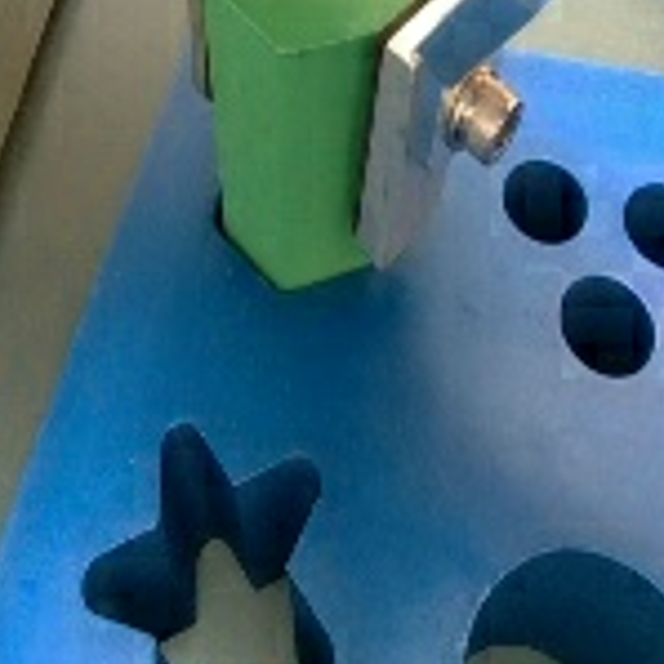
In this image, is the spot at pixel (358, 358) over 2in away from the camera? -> Yes
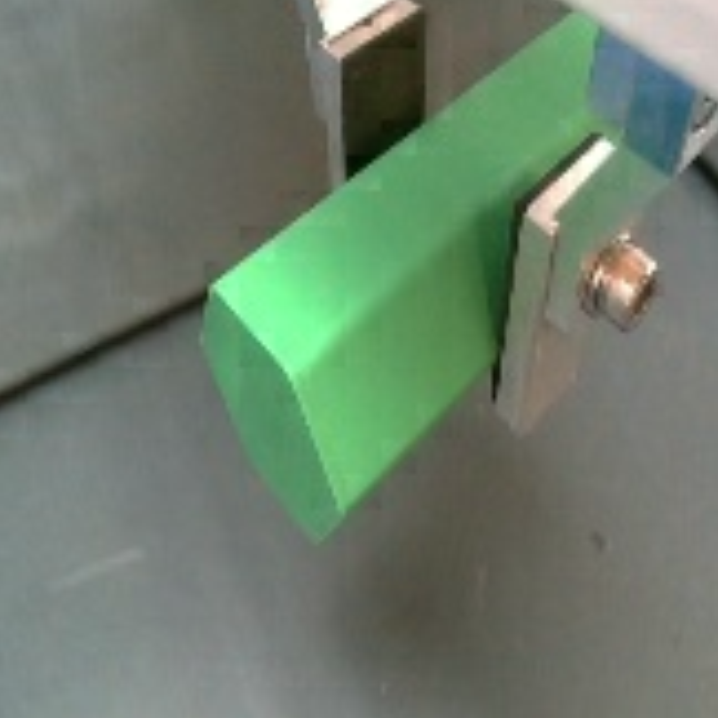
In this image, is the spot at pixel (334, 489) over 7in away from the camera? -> No
